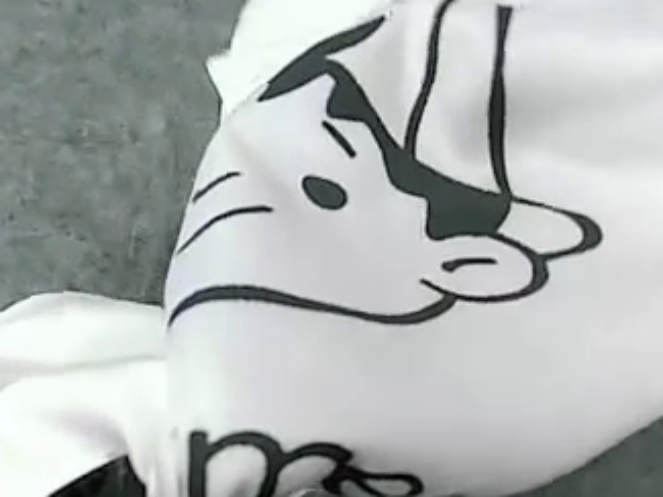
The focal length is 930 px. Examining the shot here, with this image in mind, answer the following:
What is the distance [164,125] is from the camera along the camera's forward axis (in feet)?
1.092

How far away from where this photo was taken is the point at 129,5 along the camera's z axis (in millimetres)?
350

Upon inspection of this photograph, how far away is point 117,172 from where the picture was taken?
1.067 feet

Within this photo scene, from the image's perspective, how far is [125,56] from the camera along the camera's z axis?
343 millimetres

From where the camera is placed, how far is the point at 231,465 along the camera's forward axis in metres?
0.117

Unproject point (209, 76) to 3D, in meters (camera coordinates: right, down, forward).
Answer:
(-0.044, -0.062, 0.340)

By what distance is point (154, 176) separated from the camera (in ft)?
1.067

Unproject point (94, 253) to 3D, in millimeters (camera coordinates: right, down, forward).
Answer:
(-81, 1, 314)

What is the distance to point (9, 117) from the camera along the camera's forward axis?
332 millimetres

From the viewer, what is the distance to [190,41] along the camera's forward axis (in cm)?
34.6

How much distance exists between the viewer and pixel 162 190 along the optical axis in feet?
1.060
